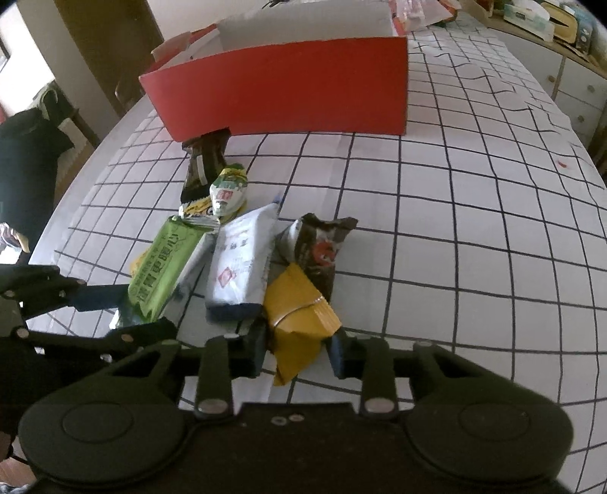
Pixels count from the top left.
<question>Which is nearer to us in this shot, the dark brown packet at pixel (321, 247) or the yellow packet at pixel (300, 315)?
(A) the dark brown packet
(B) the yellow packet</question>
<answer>(B) the yellow packet</answer>
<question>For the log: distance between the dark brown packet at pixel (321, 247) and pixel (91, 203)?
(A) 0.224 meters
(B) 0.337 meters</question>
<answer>(B) 0.337 meters</answer>
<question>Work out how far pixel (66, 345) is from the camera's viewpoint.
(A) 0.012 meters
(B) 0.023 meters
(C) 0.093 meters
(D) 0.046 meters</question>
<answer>(C) 0.093 meters</answer>
